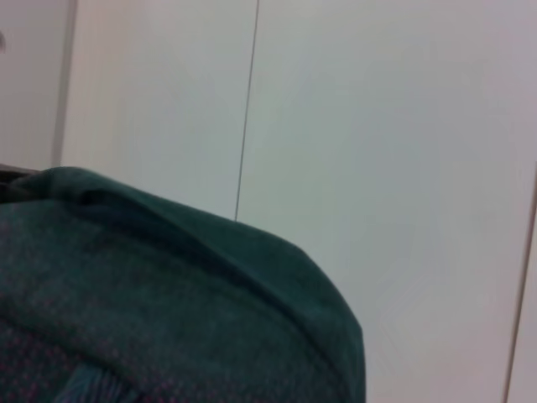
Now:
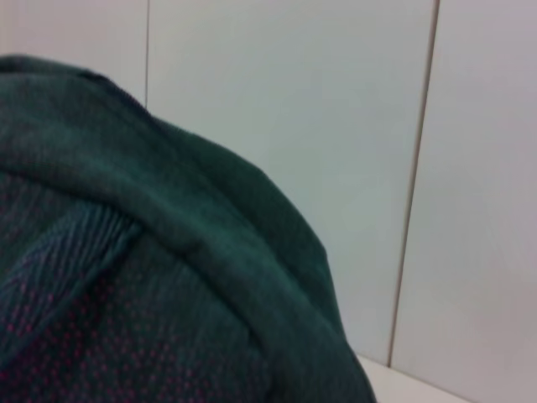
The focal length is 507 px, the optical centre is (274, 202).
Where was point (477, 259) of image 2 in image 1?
out of view
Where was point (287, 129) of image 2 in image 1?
[388, 226]
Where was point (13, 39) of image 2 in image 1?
[126, 121]
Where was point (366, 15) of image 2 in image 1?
[477, 120]
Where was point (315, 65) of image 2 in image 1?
[421, 165]
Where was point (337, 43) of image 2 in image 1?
[445, 145]
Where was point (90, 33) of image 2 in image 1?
[197, 121]
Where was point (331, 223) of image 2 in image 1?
[434, 329]
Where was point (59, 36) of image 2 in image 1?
[168, 122]
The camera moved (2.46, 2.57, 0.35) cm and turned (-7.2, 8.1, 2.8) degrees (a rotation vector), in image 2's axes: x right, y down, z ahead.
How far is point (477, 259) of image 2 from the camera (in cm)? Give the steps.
Same point in image 1: out of view, so can't triangulate
Depth ≈ 35.5 cm
